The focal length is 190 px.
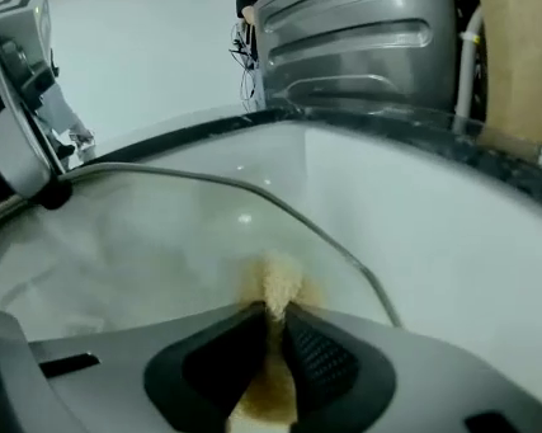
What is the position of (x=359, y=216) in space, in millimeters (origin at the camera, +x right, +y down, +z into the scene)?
(74, 0, 152)

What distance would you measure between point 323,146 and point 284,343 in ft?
0.54

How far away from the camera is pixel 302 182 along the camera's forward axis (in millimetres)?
201

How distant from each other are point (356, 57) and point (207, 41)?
0.40 metres

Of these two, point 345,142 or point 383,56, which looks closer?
point 345,142

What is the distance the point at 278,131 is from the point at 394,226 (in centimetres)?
13.7

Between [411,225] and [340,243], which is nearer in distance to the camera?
[411,225]

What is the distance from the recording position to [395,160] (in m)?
0.11

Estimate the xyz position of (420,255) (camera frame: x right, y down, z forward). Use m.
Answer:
(0.100, 0.027, 0.108)

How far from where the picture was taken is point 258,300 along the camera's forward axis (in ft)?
0.36

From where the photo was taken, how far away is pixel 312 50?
34.2 centimetres

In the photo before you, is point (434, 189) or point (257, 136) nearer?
point (434, 189)

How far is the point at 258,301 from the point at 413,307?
0.11 meters

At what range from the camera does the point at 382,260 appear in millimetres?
138

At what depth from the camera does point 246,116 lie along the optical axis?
16.6 cm

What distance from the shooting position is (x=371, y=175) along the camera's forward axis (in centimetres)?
13.5

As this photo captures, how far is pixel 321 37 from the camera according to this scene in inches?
12.19

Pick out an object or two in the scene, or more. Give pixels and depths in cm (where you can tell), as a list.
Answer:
- yellowish sponge (276, 285): 11.3 cm
- glass (144, 233)
